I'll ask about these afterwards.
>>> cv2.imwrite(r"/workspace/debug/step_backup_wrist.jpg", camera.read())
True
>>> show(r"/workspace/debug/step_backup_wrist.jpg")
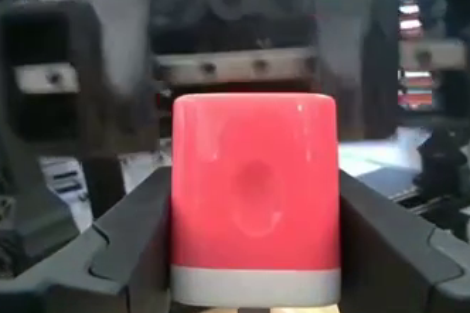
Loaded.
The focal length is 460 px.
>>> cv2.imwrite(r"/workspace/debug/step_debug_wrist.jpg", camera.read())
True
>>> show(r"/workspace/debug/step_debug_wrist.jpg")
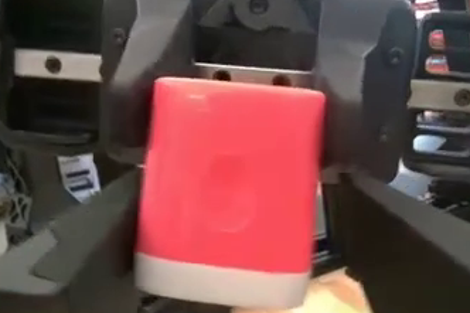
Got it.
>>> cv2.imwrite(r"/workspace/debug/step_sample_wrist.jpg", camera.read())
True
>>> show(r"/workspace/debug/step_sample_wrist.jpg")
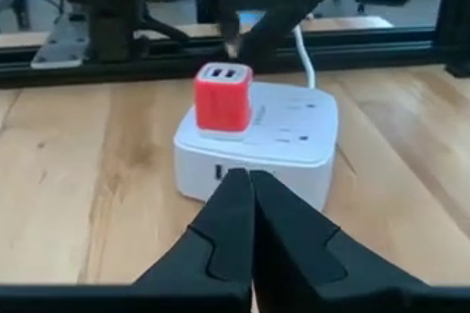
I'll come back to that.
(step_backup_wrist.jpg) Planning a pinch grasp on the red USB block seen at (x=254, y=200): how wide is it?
About 3.2 centimetres.
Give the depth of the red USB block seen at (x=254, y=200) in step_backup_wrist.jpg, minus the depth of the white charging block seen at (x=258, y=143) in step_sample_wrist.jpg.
-18.9 centimetres.
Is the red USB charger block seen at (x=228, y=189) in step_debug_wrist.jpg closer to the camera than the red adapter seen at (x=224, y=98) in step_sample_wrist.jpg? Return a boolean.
True
